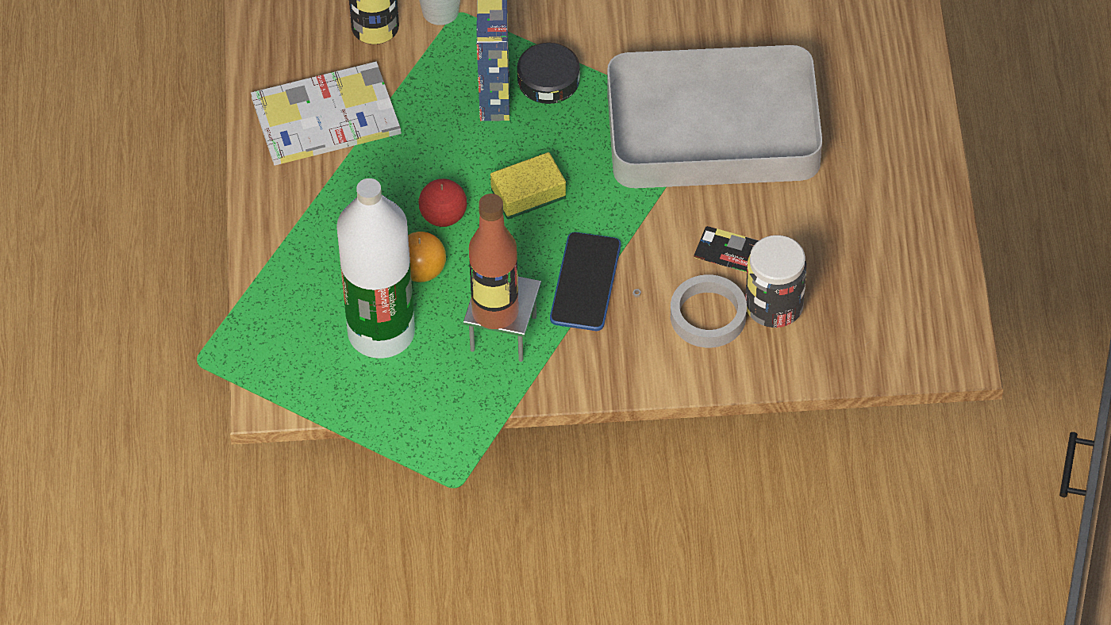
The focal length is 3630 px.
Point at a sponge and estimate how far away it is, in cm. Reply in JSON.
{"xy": [528, 185], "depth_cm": 480.9}
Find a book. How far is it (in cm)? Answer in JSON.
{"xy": [325, 113], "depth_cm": 491.4}
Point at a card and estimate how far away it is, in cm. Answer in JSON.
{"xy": [724, 248], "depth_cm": 479.5}
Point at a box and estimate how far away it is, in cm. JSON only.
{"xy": [493, 59], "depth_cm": 480.8}
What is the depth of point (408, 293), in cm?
462.5
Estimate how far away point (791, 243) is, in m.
4.663
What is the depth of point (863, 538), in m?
5.338
